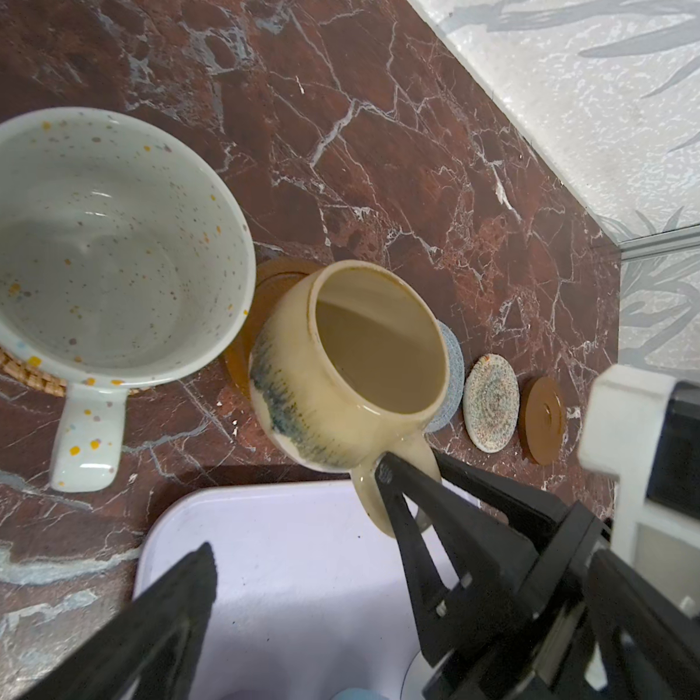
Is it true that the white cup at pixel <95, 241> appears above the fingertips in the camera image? yes
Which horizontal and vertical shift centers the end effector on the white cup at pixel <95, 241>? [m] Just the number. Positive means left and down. +0.155, -0.043
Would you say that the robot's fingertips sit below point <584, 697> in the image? no
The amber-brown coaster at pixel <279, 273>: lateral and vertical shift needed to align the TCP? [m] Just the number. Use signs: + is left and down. +0.081, -0.009
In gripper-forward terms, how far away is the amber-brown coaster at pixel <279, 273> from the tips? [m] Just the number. 0.206
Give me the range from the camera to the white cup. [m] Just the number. 0.204
